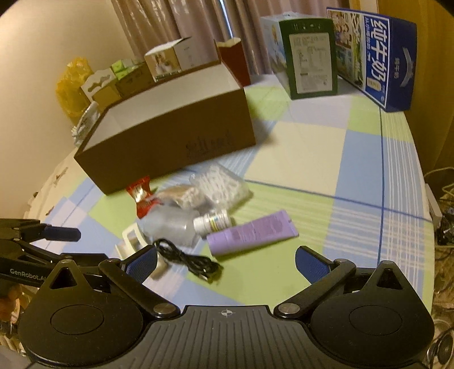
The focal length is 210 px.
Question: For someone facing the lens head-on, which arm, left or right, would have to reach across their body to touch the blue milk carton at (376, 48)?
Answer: Right.

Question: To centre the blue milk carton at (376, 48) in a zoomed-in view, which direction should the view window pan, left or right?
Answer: Right.

